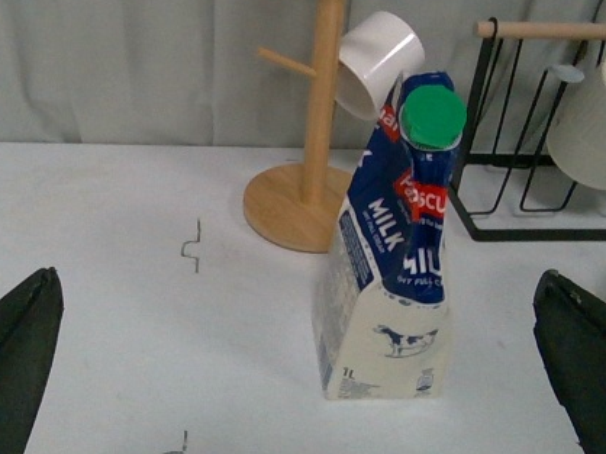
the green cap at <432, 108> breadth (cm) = 3
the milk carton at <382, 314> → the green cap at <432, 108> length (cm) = 12
